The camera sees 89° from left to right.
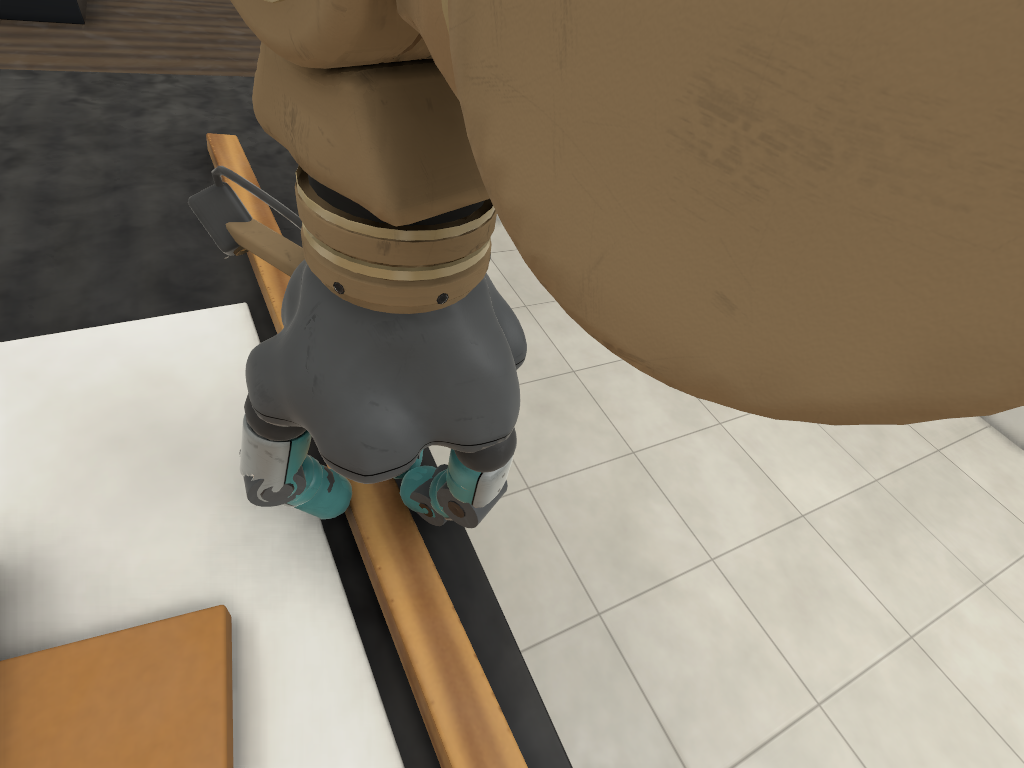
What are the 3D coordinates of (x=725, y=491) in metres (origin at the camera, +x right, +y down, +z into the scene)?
(0.519, 0.261, 1.274)

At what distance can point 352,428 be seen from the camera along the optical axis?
0.165m

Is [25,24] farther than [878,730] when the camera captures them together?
No

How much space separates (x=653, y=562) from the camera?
110.9 centimetres

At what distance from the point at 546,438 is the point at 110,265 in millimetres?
1018

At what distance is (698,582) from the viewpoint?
3.590ft

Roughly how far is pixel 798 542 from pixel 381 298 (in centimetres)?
132.4

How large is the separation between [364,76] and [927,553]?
5.244 feet

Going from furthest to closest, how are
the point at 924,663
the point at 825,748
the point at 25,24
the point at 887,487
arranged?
1. the point at 887,487
2. the point at 924,663
3. the point at 825,748
4. the point at 25,24

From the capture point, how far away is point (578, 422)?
4.423ft

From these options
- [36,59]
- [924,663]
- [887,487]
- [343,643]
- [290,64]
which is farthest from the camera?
[887,487]

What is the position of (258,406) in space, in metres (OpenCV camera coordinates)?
(-0.087, 0.008, 0.180)

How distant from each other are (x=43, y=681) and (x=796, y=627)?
3.975ft

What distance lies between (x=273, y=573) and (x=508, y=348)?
0.157 meters

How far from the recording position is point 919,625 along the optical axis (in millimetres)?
1113

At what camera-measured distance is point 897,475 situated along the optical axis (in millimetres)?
1413

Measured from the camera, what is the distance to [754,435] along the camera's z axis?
1425 millimetres

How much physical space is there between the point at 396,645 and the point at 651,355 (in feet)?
0.680

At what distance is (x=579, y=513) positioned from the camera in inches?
45.70

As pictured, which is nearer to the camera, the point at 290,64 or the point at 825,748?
the point at 290,64

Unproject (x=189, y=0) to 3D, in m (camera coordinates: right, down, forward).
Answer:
(-0.620, -0.738, 1.009)

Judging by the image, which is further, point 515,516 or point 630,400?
point 630,400

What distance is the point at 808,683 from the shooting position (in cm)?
98.9
